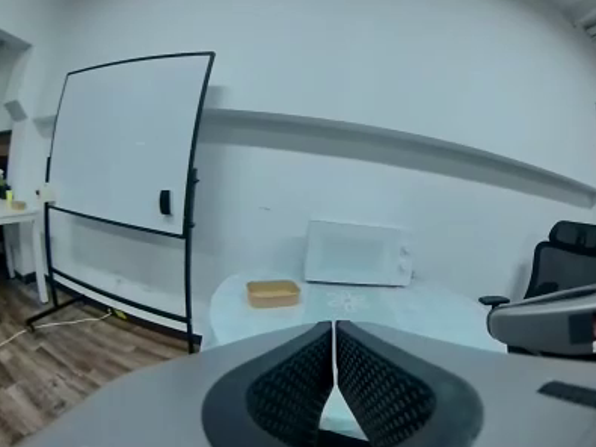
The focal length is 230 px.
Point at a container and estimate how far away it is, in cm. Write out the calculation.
Position in the image: (272, 295)
Edges: (246, 294), (301, 294)
Apparent size = 301 - 246 = 55 px
True size ≈ 16.9 cm
Depth = focal length · true size / apparent size = 230 · 16.9 / 55 = 70.7 cm
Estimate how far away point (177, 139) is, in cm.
92.0
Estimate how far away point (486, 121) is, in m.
1.08
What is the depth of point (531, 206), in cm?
125.5
